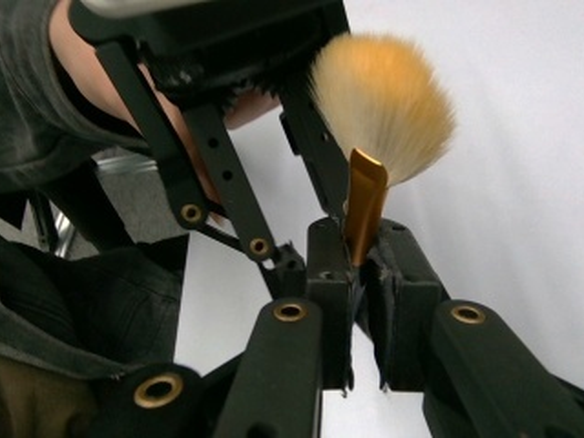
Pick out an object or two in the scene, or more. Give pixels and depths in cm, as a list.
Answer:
- makeup brush (365, 207): 8.7 cm

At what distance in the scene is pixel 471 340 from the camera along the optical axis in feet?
0.203

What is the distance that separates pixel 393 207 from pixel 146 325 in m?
0.253

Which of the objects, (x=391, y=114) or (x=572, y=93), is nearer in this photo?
(x=391, y=114)

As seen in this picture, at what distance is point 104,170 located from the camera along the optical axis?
1489mm

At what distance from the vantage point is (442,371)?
6.7 centimetres

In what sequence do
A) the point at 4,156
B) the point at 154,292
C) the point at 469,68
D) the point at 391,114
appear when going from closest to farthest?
the point at 391,114 < the point at 4,156 < the point at 469,68 < the point at 154,292

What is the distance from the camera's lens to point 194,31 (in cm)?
10.6

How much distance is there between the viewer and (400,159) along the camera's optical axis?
0.082 m

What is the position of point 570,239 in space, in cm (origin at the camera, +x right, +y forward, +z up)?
(17.1, 23.2, -1.3)

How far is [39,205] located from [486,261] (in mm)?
1361

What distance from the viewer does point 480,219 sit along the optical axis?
0.842 ft

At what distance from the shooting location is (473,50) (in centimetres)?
35.1

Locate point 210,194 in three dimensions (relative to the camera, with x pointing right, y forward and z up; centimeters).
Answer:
(-2.6, 13.0, 0.8)

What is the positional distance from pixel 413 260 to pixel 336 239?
0.067 ft

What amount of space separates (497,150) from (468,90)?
72 millimetres

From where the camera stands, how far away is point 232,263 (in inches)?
11.54

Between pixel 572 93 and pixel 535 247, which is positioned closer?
pixel 535 247
